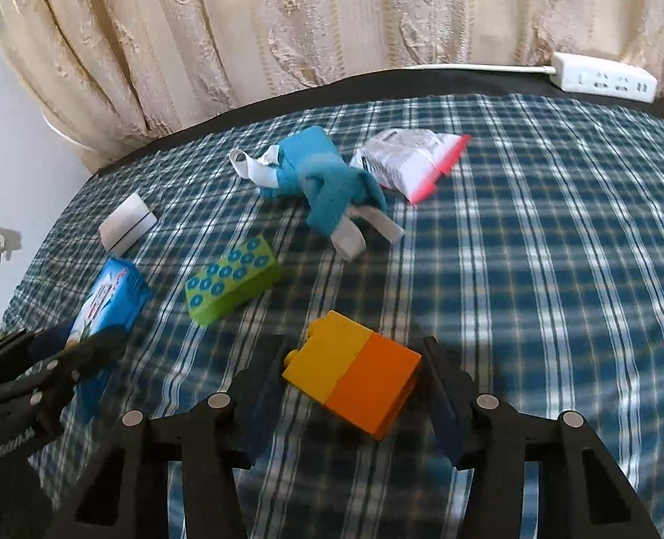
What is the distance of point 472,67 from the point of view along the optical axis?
0.28 m

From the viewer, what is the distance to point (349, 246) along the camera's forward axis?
15.5 cm

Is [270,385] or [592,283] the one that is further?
[592,283]

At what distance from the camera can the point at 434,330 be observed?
131 mm

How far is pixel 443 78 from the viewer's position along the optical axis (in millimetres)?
286

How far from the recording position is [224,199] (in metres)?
0.25

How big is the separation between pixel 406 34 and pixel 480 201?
0.837 ft

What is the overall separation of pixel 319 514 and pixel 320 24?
434 mm

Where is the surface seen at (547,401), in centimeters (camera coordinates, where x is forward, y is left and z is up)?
(9.4, -8.8, -5.6)

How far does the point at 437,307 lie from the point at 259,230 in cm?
13.1

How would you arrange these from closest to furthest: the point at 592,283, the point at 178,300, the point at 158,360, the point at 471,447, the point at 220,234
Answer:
the point at 471,447 → the point at 592,283 → the point at 158,360 → the point at 178,300 → the point at 220,234

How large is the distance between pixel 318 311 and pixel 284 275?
34 millimetres

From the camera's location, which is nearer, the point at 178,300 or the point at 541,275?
the point at 541,275

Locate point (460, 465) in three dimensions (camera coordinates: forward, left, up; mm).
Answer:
(61, -32, -50)

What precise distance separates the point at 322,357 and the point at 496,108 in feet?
0.91

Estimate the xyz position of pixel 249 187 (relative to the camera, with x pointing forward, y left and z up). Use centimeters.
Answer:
(24.7, 7.1, 6.9)

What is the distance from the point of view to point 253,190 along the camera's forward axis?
242 mm

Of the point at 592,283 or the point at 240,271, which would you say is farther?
the point at 240,271

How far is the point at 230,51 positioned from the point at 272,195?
279 millimetres

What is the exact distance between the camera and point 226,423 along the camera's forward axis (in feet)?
0.24

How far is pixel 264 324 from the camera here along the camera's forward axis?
0.521 ft

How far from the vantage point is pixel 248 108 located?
1.266 ft

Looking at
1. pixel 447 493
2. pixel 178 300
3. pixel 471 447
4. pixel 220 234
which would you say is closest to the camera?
pixel 471 447
